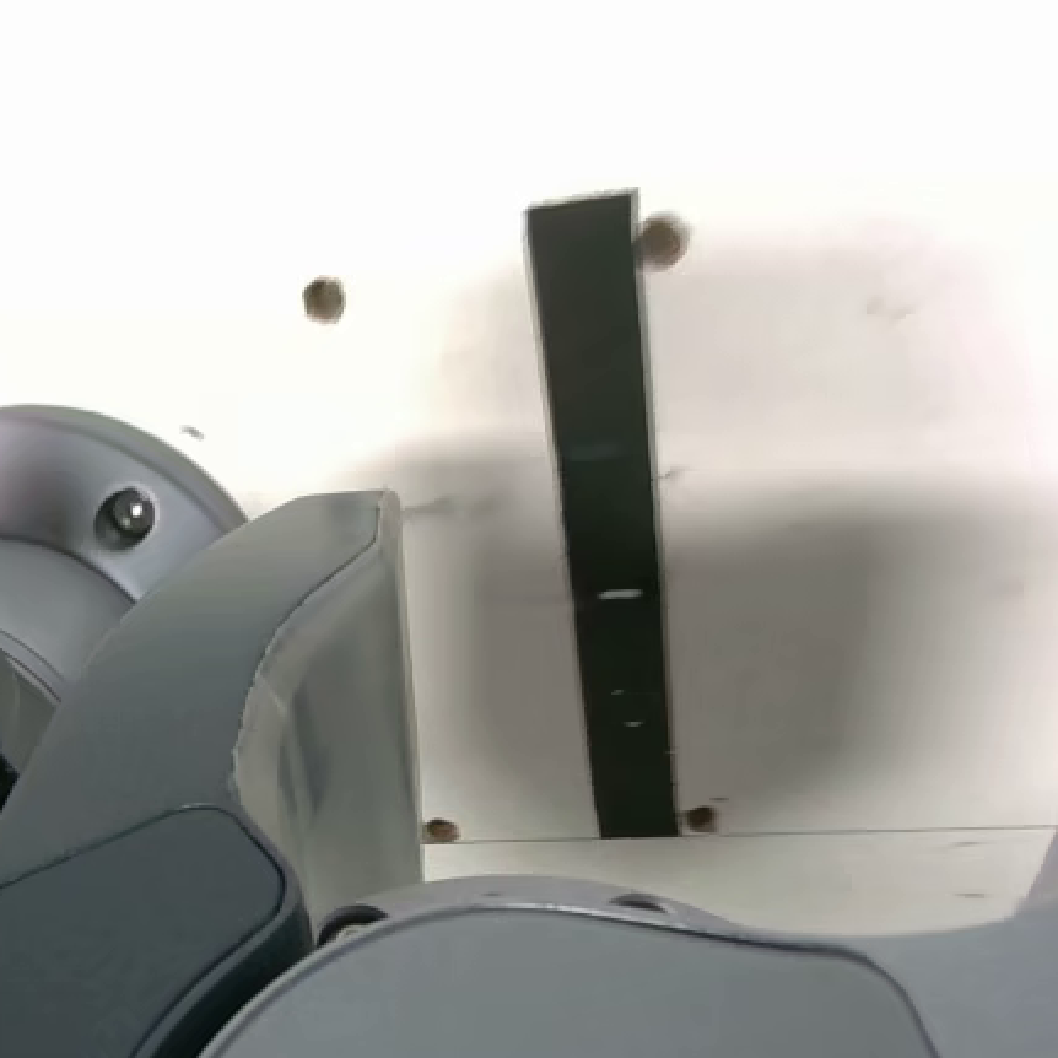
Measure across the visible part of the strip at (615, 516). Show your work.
True span ≈ 1.9 cm
Opposite edges: (563, 520), (656, 513)
Apparent span = √((656 - 563)² + (520 - 513)²) = 93 px
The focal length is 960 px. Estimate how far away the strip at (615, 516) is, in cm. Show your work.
Depth = focal length × true span / apparent span = 960 × 1.9 / 93 = 19.6 cm
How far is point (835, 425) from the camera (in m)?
0.185
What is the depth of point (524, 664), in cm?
21.9
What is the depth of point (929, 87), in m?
0.157
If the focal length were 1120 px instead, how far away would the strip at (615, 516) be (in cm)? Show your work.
Depth = focal length × true span / apparent span = 1120 × 1.9 / 93 = 22.9 cm
